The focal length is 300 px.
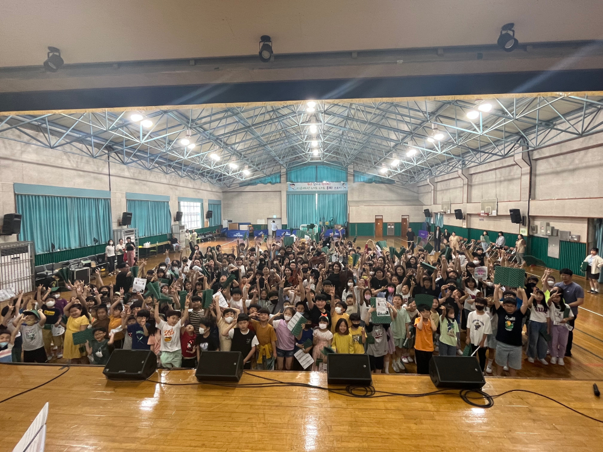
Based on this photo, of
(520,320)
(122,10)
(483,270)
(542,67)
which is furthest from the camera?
(483,270)

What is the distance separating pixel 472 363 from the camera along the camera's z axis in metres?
2.70

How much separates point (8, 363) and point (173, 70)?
359cm

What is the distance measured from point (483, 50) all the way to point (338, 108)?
12.6 meters

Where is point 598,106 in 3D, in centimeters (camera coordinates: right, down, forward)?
(849, -341, 852)

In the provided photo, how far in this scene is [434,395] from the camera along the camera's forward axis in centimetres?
263

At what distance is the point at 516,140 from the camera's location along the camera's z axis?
1189 centimetres

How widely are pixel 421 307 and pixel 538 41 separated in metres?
2.93

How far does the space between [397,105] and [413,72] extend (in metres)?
10.2

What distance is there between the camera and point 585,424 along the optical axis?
2.28 m

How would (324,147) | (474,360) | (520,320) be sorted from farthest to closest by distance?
(324,147) > (520,320) > (474,360)

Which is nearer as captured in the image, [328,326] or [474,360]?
[474,360]

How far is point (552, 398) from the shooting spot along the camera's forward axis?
2557mm

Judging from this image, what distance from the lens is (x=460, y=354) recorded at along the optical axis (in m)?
4.43

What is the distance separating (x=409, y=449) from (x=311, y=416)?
752 mm

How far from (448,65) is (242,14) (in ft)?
4.93

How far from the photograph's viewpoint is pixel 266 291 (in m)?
5.27

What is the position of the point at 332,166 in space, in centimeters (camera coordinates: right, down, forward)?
(269, -520, 2581)

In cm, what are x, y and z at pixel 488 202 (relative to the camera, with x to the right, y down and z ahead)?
(939, -117, 1498)

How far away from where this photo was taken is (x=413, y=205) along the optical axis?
82.3 ft

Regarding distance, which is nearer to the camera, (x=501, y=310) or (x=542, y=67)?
(x=542, y=67)

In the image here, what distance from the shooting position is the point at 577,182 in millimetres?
10047
